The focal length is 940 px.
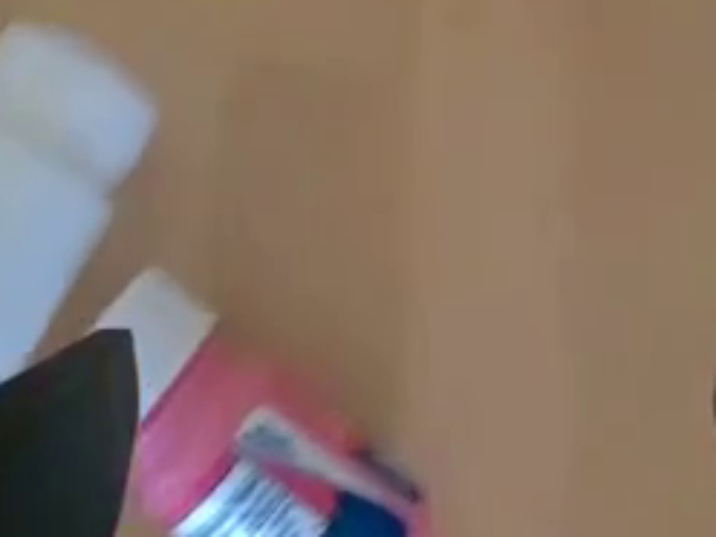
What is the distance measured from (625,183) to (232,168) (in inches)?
4.06

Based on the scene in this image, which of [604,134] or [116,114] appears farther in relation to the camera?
[604,134]

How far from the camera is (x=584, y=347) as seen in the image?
23.9cm

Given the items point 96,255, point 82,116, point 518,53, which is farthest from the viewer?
point 518,53

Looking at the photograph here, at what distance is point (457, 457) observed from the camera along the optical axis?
22.7 cm

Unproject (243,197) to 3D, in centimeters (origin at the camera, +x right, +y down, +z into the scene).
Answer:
(-2.7, -1.7, 21.6)

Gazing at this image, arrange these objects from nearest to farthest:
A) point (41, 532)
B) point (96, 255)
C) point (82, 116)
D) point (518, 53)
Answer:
point (41, 532) → point (82, 116) → point (96, 255) → point (518, 53)

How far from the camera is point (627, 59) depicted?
0.248m

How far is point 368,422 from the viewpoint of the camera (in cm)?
22.1

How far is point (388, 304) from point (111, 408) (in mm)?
122

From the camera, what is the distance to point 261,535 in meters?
0.176

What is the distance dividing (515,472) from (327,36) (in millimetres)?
115

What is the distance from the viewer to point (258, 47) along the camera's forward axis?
21.9 cm

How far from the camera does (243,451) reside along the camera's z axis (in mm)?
174

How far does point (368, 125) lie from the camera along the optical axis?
0.226m

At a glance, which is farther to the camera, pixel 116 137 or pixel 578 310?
pixel 578 310

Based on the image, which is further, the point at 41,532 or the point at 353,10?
the point at 353,10

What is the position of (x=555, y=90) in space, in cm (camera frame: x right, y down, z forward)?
(5.1, -4.6, 24.1)

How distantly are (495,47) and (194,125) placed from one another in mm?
80

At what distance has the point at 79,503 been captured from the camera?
0.101 meters

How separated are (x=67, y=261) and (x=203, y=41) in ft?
0.220

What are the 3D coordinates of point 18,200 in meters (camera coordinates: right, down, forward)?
(-0.062, -0.012, 0.167)
